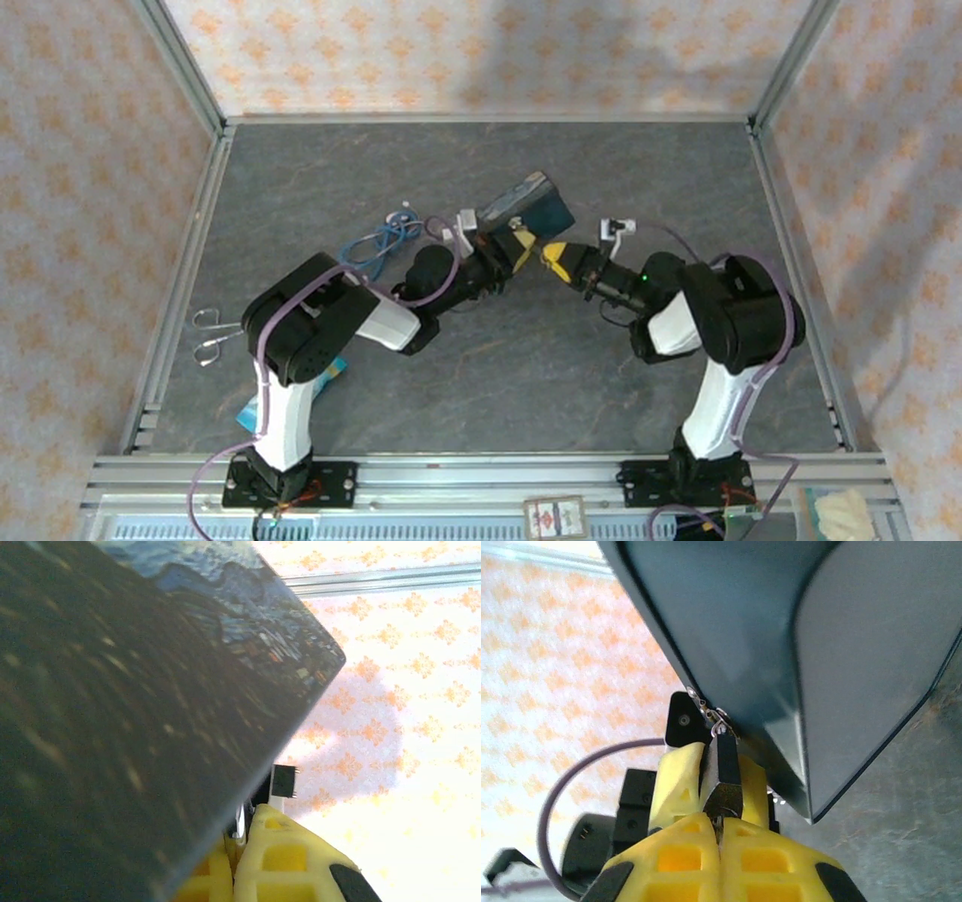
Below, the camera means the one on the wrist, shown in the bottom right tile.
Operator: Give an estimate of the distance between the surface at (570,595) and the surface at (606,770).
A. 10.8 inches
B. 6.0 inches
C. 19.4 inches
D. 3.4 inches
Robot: C
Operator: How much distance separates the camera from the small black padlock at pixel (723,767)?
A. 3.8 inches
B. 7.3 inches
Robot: A
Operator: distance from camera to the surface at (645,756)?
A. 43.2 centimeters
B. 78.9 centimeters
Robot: B
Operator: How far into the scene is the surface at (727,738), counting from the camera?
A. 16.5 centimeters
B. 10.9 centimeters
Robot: B
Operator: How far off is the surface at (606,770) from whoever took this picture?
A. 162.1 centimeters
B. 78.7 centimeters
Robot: B
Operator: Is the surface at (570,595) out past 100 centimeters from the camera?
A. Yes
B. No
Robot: B
